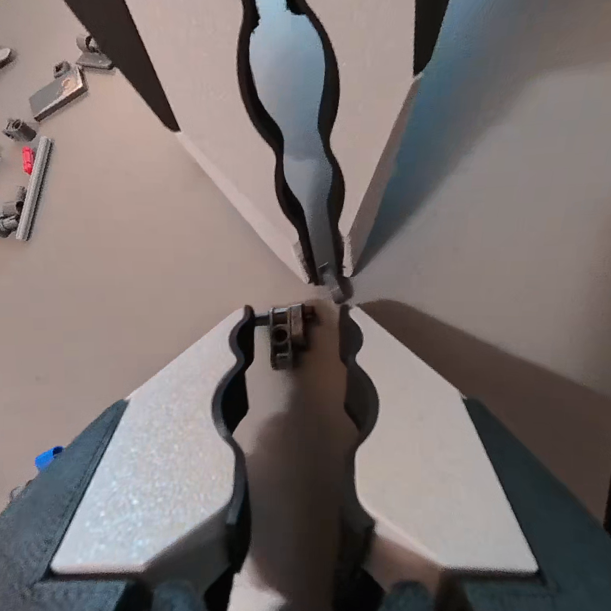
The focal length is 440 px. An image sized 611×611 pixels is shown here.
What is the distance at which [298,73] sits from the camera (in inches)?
7.91

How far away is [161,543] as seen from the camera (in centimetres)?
6.1

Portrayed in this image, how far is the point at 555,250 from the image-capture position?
145 mm

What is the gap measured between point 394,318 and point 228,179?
0.07 meters

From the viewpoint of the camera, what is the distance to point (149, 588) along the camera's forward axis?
0.06 m

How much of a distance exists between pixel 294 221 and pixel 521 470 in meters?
0.09

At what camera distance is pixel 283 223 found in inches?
5.32

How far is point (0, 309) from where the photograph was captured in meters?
0.20

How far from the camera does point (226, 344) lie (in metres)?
0.11

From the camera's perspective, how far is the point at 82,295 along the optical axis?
193 millimetres

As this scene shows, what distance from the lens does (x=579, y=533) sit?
0.210 feet

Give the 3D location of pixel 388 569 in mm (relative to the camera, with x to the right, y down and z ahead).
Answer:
(13, 42, 65)

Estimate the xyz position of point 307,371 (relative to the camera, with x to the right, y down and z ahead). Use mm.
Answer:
(0, 24, 153)

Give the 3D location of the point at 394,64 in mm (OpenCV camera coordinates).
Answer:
(21, -56, 112)
